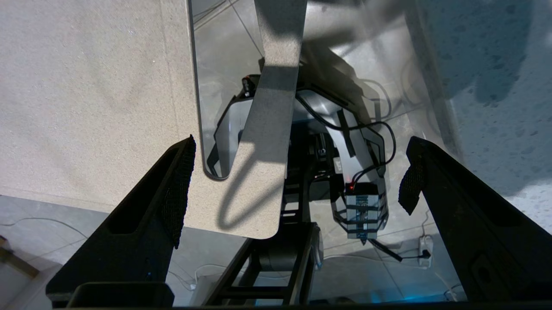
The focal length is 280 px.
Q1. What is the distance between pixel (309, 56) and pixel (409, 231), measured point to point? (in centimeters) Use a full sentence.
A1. The actual distance between pixel (309, 56) and pixel (409, 231) is close to 96.4 cm.

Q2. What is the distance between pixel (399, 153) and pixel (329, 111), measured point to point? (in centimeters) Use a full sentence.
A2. The actual distance between pixel (399, 153) and pixel (329, 111) is close to 42.8 cm.

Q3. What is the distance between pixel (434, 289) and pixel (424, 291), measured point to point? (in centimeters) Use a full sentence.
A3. The actual distance between pixel (434, 289) and pixel (424, 291) is close to 5.1 cm.

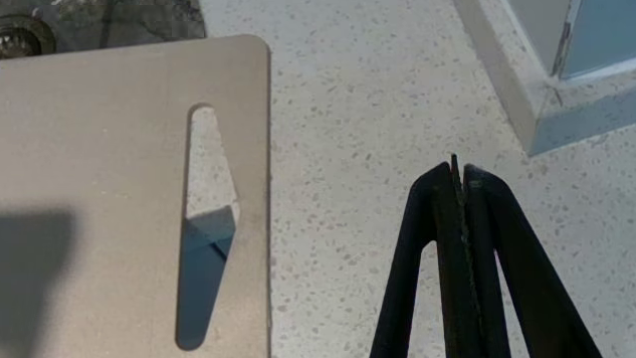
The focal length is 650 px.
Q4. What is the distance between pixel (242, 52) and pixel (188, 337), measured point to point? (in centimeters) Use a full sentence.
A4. The actual distance between pixel (242, 52) and pixel (188, 337) is close to 17.9 cm.

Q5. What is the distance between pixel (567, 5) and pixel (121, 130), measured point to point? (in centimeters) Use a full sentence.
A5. The actual distance between pixel (567, 5) and pixel (121, 130) is close to 25.9 cm.

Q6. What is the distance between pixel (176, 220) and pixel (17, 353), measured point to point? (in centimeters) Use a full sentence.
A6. The actual distance between pixel (176, 220) and pixel (17, 353) is close to 10.2 cm.

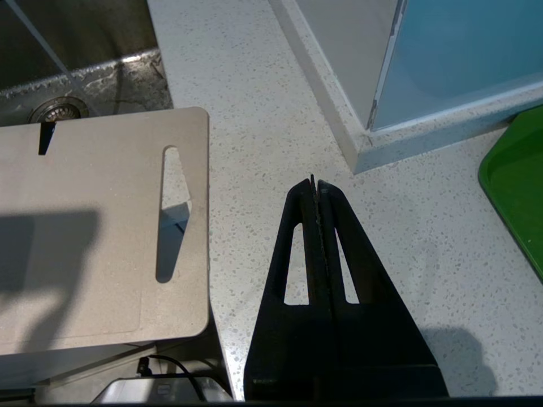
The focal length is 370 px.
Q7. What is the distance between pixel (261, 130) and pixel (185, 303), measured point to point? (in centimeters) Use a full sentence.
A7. The actual distance between pixel (261, 130) and pixel (185, 303) is close to 19.6 cm.

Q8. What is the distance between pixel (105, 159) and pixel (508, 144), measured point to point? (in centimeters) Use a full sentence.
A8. The actual distance between pixel (105, 159) and pixel (508, 144) is close to 41.9 cm.

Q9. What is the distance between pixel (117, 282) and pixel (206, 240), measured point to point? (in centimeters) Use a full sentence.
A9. The actual distance between pixel (117, 282) and pixel (206, 240) is close to 8.7 cm.

